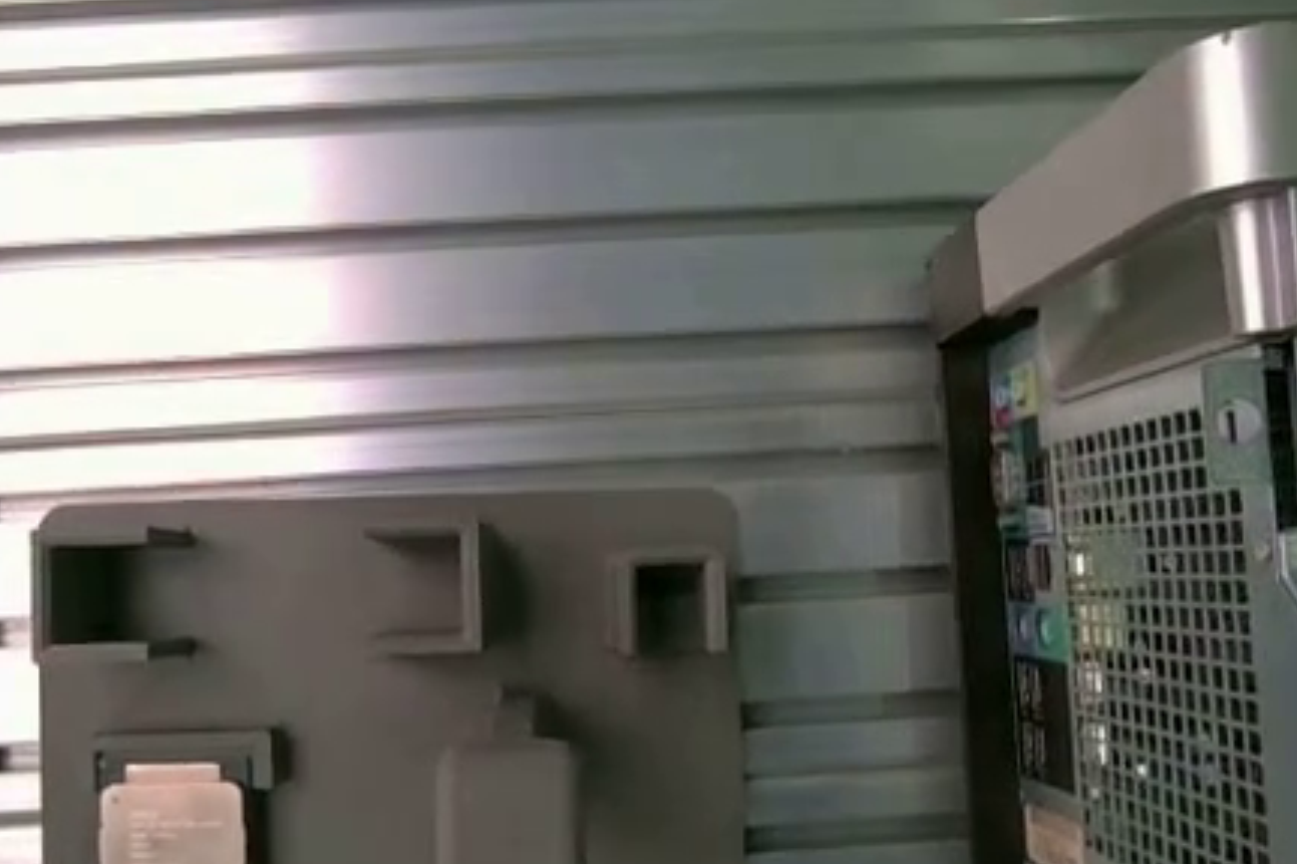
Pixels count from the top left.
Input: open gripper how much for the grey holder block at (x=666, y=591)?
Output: 3.4cm
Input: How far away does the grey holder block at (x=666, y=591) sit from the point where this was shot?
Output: 36.4cm
